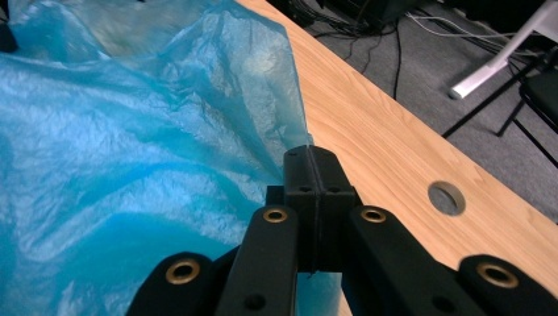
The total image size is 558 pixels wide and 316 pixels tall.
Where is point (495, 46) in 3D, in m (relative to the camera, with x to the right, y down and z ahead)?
(1.224, -0.626, 1.600)

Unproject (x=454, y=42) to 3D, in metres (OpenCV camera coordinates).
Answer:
(1.024, -0.668, 1.649)

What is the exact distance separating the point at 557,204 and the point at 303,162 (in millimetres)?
1507

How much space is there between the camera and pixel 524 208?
37.5 centimetres

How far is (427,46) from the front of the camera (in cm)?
160.0

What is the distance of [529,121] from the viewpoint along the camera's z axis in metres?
1.330

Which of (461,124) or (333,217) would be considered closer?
(333,217)

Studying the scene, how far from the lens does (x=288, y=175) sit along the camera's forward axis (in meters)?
0.090

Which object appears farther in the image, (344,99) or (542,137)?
(542,137)

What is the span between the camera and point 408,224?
1.131ft

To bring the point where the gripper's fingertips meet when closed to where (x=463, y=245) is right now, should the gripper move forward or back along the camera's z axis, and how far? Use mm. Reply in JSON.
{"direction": "forward", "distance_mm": 225}

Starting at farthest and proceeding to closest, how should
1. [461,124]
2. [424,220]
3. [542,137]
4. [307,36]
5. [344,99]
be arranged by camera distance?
[542,137] → [461,124] → [307,36] → [344,99] → [424,220]

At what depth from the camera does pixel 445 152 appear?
41.2 cm

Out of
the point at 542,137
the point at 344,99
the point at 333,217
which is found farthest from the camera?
the point at 542,137

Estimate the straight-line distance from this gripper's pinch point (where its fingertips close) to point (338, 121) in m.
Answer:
0.324

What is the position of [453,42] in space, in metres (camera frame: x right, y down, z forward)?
(1.015, -0.667, 1.648)

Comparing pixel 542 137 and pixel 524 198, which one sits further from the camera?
pixel 542 137

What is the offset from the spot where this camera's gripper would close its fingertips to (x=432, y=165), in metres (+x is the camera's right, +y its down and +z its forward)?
(0.205, 0.004, 0.284)

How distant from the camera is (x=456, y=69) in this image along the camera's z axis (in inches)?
59.85

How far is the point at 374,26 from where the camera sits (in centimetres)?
156.7

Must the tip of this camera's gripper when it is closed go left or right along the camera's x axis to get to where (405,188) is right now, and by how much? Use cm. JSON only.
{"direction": "right", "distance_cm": 15.7}

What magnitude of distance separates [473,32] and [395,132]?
175.7cm

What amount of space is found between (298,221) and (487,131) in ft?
5.108

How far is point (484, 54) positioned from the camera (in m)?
1.614

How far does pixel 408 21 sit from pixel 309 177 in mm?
1979

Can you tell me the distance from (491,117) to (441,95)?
0.809 feet

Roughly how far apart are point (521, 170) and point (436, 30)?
3.127 feet
